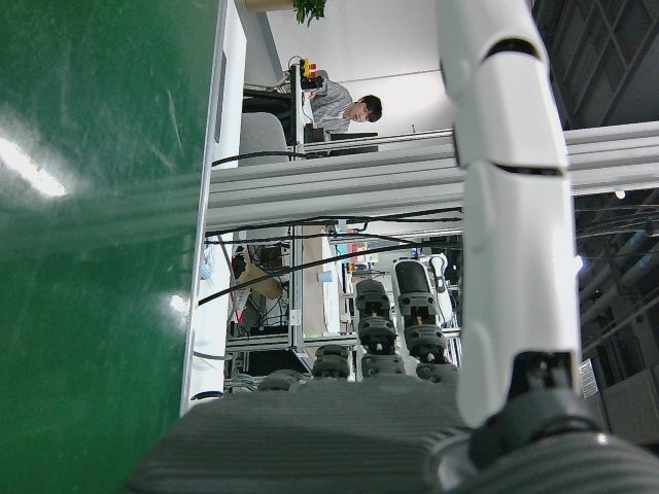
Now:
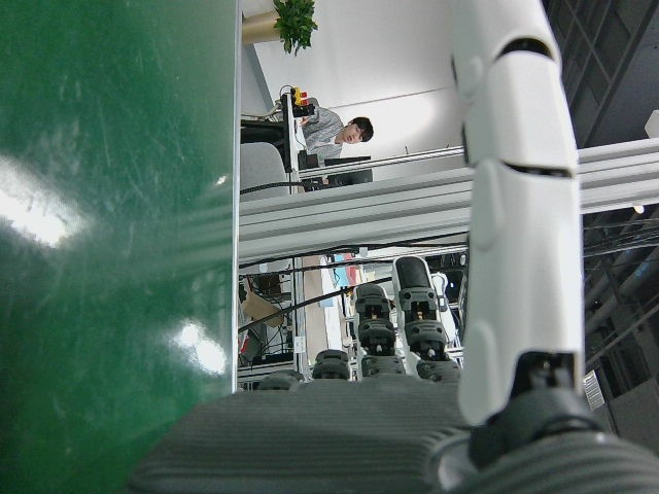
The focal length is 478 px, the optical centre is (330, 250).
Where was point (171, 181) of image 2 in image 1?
[125, 137]
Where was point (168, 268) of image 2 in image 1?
[115, 221]
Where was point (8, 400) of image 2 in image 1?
out of view
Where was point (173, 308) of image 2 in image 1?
[119, 261]
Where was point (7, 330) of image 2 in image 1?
out of view
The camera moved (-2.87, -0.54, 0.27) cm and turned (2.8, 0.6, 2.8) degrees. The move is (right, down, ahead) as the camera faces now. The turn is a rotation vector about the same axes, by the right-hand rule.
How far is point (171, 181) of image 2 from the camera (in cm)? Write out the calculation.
Same point in image 1: (125, 137)
Lens distortion: small
Corrected for the turn = (125, 137) rotated by (-2.8, -0.6, -2.8) degrees = (116, 171)
Parallax in x = 116 - 171 = -55 px
Pixels from centre = 116 - 330 = -214 px
Depth = (focal length * move right - pixels from centre * move ahead) / parallax = (478 * (-2.87) - (-214) * 0.27) / (-55) = (-1371.86 - (-57.78)) / (-55) = -1314.08 / (-55) = 23.9 cm
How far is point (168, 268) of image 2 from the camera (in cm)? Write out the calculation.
Same point in image 1: (115, 221)
Lens distortion: small
Corrected for the turn = (115, 221) rotated by (-2.8, -0.6, -2.8) degrees = (109, 255)
Parallax in x = 109 - 168 = -59 px
Pixels from centre = 109 - 330 = -221 px
Depth = (focal length * move right - pixels from centre * move ahead) / parallax = (478 * (-2.87) - (-221) * 0.27) / (-59) = (-1371.86 - (-59.67)) / (-59) = -1312.19 / (-59) = 22.2 cm
